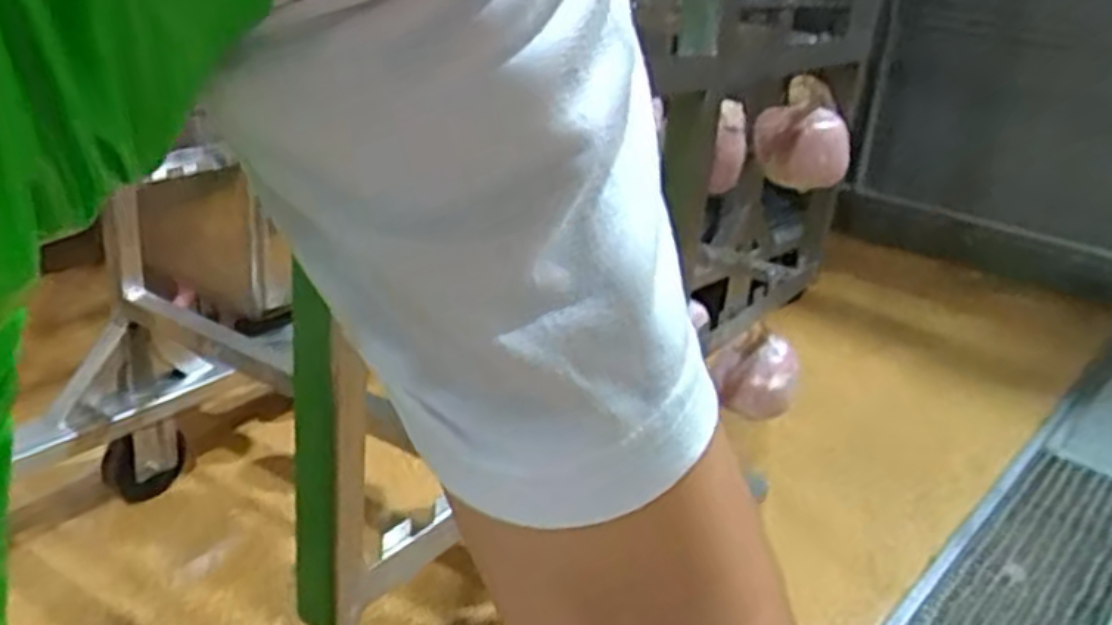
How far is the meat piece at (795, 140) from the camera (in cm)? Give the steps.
Endpoints: (800, 73), (800, 192)
Physical size: about 16.7 cm
Size in pixels = 192 - 73 = 119 px
Focal length: about 920 px
Depth = focal length * physical size / size in pixels = 920 * 16.7 / 119 = 129.1 cm
